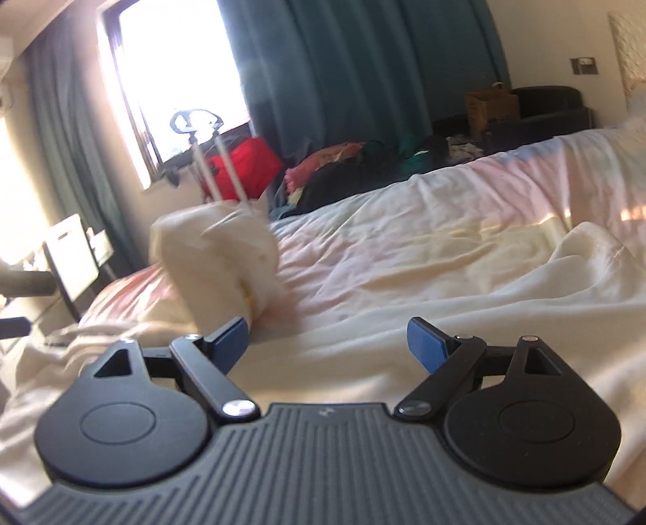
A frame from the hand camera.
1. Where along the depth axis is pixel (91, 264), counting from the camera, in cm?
121 centimeters
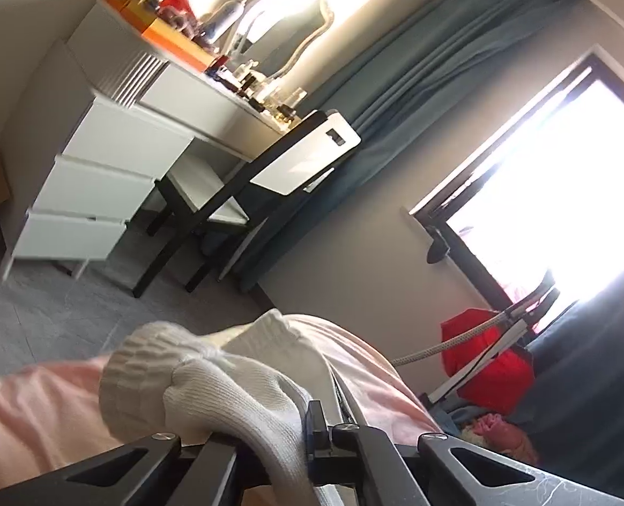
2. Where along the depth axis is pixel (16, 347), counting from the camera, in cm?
82 centimeters
